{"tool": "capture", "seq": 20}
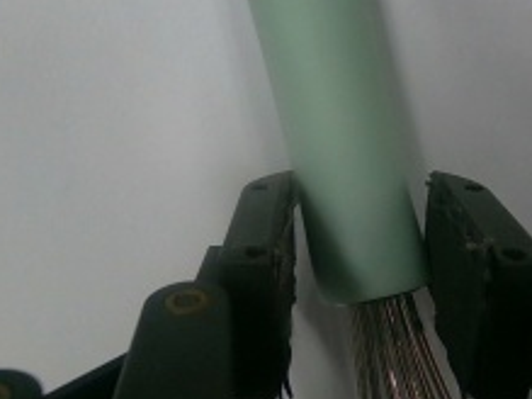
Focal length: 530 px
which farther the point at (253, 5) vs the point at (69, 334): the point at (69, 334)
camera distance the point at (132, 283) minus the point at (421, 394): 1.4 inches
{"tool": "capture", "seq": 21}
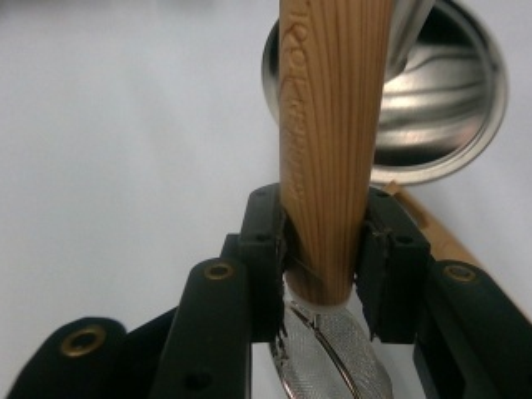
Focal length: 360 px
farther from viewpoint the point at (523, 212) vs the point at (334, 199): the point at (523, 212)
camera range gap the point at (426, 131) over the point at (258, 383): 1.2 inches
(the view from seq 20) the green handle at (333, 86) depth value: 3.6 inches
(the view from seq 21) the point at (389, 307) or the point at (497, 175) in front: the point at (389, 307)
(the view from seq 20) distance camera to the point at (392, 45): 4.7 inches
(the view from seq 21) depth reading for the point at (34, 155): 8.2 inches
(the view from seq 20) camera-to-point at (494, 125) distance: 4.6 inches
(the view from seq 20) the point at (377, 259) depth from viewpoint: 3.6 inches
